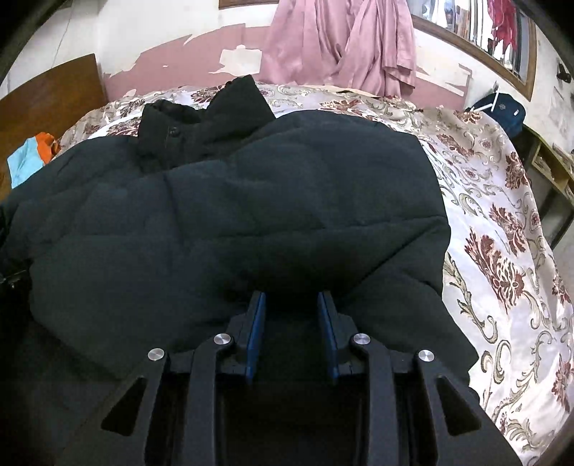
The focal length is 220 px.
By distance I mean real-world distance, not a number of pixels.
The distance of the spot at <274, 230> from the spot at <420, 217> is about nine centimetres.
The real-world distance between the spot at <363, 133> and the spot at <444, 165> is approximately thirty-three centimetres.
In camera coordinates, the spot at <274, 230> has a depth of twelve centimetres.
